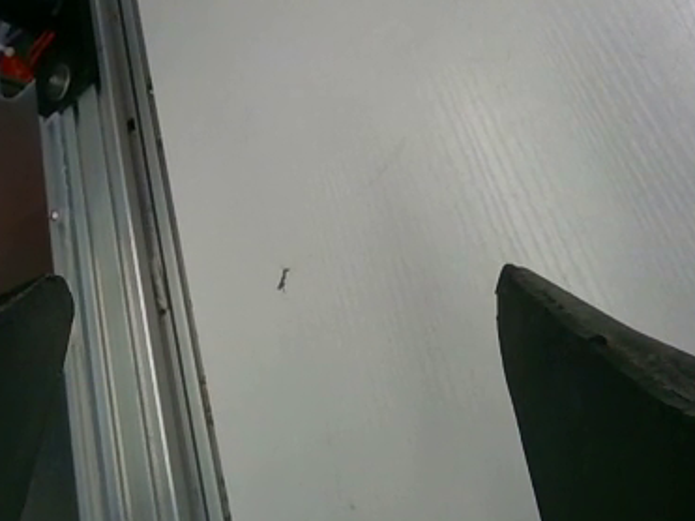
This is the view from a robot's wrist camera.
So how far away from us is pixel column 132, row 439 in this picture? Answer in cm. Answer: The camera sees pixel column 132, row 439 at a depth of 44.1 centimetres.
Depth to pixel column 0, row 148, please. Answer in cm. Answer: Pixel column 0, row 148 lies at roughly 60.7 centimetres from the camera.
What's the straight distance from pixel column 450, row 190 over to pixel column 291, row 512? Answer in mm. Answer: Straight-line distance, pixel column 450, row 190 to pixel column 291, row 512: 170 millimetres.
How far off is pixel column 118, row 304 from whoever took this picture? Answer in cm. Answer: The camera sees pixel column 118, row 304 at a depth of 46.9 centimetres.
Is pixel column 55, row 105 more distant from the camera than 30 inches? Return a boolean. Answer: False
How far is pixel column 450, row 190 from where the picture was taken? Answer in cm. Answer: The camera is separated from pixel column 450, row 190 by 33.1 centimetres.
